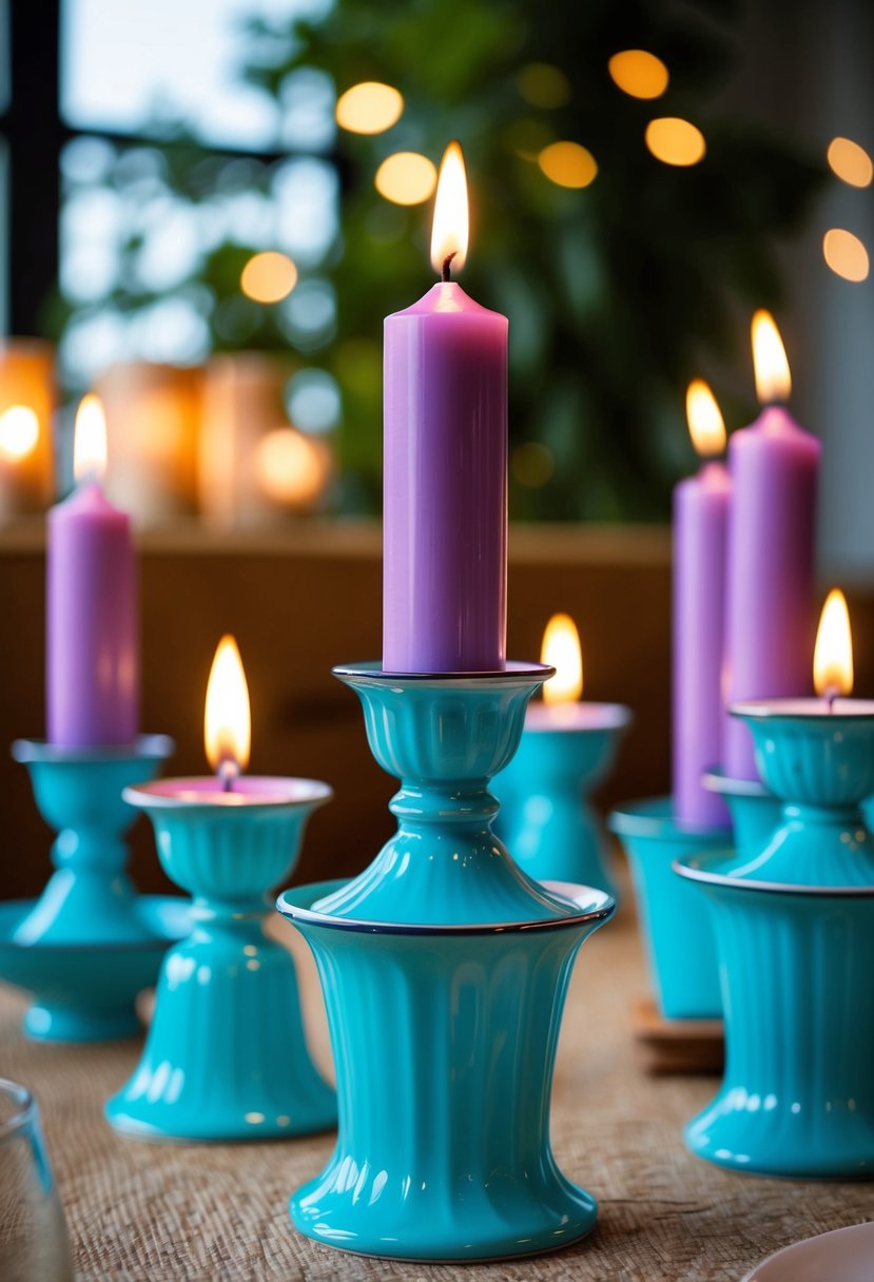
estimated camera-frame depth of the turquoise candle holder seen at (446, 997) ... 58 cm.
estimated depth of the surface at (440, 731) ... 58 cm.
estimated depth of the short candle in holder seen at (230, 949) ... 69 cm.
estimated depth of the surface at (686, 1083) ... 74 cm.
